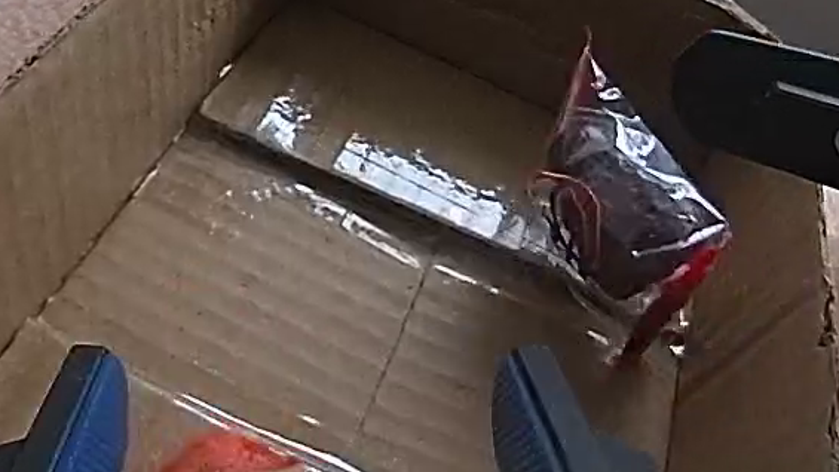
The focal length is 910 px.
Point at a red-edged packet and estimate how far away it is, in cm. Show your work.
Position in the image: (637, 226)
Edges: (555, 242), (671, 153)
Apparent size = sqrt((671 - 555)^2 + (242 - 153)^2) = 146 px
Physical size ≈ 3.7 cm
Distance from the camera = focal length * physical size / apparent size = 910 * 3.7 / 146 = 23.1 cm
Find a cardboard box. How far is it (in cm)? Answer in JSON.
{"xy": [266, 166], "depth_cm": 25.0}
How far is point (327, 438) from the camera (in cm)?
19.3
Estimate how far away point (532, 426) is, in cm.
9.8
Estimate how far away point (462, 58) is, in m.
0.306
